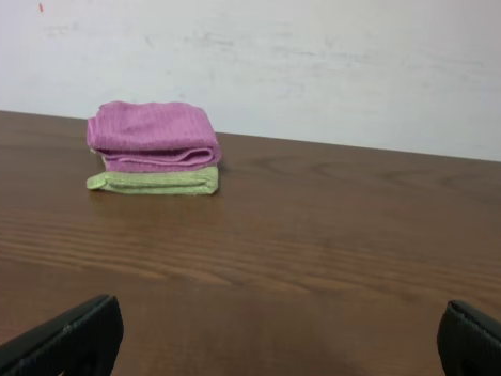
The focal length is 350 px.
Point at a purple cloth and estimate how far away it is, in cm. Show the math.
Pixel: (151, 137)
Edge pixels: (87, 136), (215, 136)
Apparent size = 215 - 87 = 128 px
Real size ≈ 15.2 cm
Depth = focal length · real size / apparent size = 350 · 15.2 / 128 = 41.6 cm
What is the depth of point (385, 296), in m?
0.33
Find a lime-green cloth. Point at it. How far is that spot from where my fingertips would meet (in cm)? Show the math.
Where the fingertips would meet: pixel (274, 315), depth ≈ 9.5 cm
Lime-green cloth: pixel (186, 182), depth ≈ 43.7 cm
Forward = object depth - fingertip depth = 43.7 - 9.5 = 34.2 cm
Right of the fingertips ≈ -11.5 cm
Down from the fingertips ≈ -4.7 cm
Total distance = √(forward² + right² + down²) = √(34.2² + (-11.5)² + (-4.7)²) = 36.4 cm
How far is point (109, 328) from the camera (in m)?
0.09
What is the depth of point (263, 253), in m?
0.37
